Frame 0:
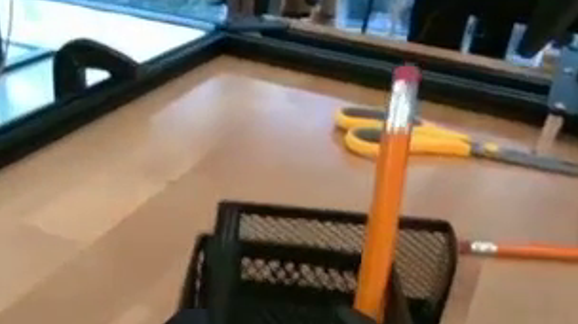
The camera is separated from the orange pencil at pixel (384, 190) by 6.6 in.
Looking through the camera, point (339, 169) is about 17.3 in away.
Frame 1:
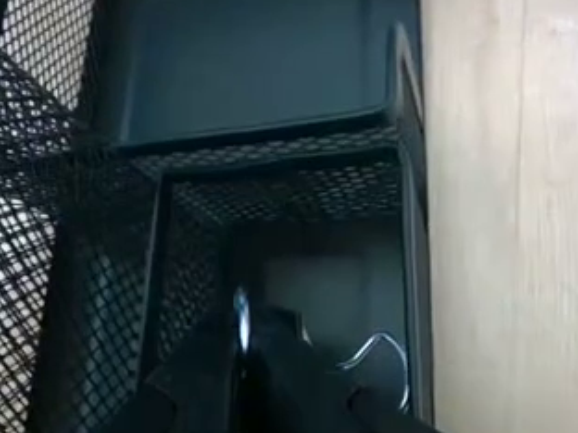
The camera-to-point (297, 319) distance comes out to 5.5 in.
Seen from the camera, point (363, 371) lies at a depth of 5.3 in.
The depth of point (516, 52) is 6.1 in.
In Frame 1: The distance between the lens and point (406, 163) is 4.7 in.
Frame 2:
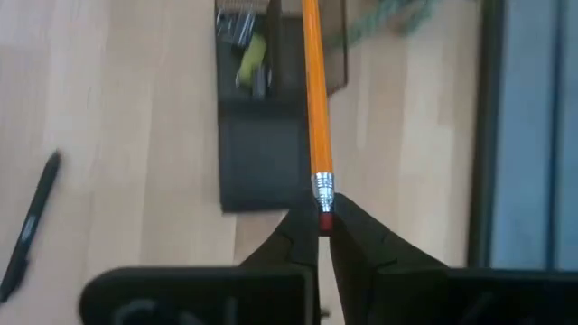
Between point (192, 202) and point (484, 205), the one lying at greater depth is point (484, 205).
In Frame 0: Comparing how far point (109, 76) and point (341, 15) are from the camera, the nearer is point (109, 76).
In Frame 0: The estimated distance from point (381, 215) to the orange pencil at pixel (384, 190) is 0.3 in.
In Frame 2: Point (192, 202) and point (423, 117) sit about 11.1 in from each other.
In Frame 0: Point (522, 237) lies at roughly 15.1 in from the camera.
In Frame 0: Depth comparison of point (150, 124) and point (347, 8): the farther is point (347, 8).
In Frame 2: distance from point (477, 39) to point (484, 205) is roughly 8.3 in
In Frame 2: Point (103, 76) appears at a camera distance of 11.2 in.
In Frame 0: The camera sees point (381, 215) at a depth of 6.6 in.
